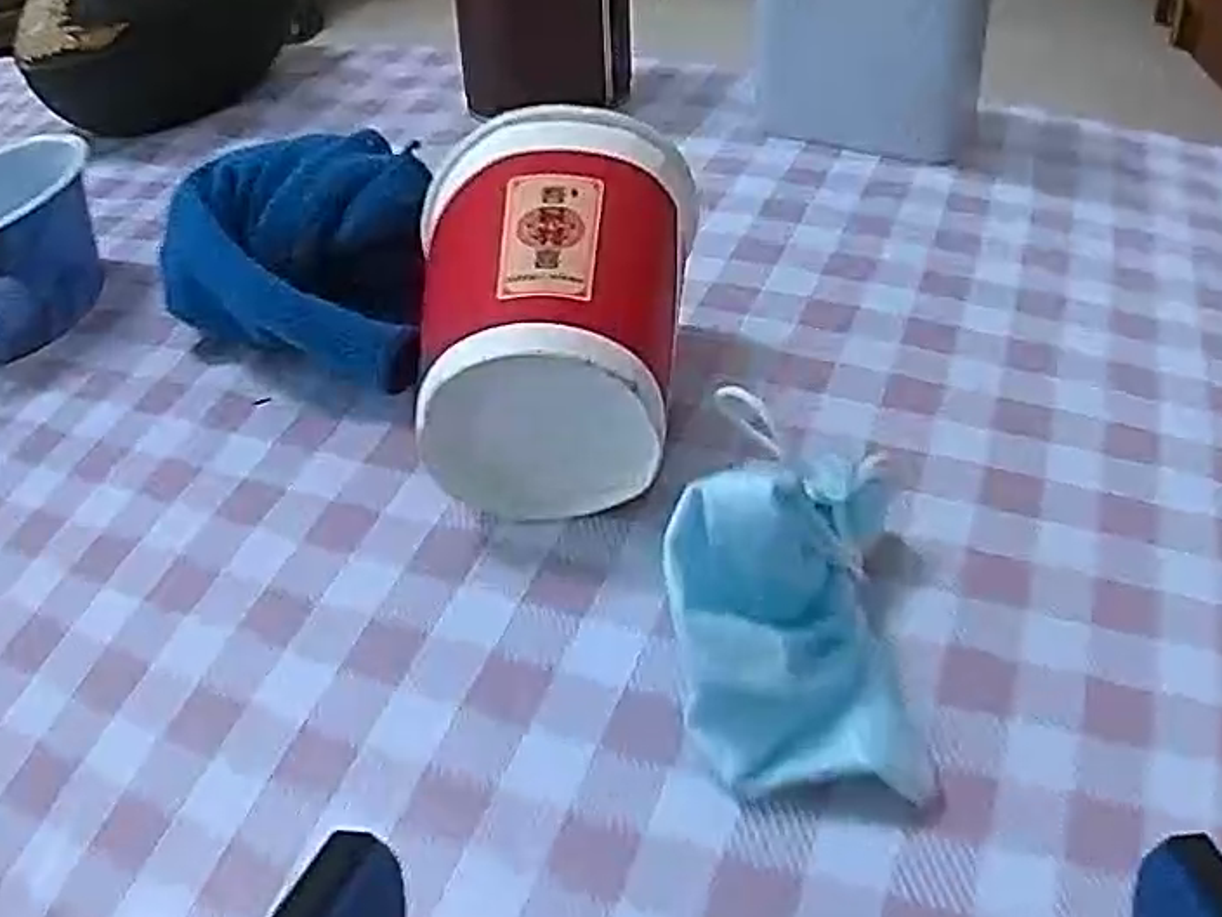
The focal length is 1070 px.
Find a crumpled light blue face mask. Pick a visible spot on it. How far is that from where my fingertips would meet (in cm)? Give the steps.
Where the fingertips would meet: at (773, 849), depth ~ 12.9 cm
Crumpled light blue face mask: at (783, 626), depth ~ 17.6 cm
Ahead = object depth - fingertip depth = 17.6 - 12.9 = 4.7 cm
Right of the fingertips ~ 0.2 cm
Down from the fingertips ~ -2.5 cm
Distance = sqrt(ahead**2 + right**2 + down**2) = sqrt(4.7**2 + 0.2**2 + (-2.5)**2) = 5.3 cm
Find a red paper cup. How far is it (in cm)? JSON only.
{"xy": [552, 257], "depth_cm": 21.2}
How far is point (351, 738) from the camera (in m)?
0.194
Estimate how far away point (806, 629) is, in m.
0.177
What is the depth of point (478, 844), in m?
0.180
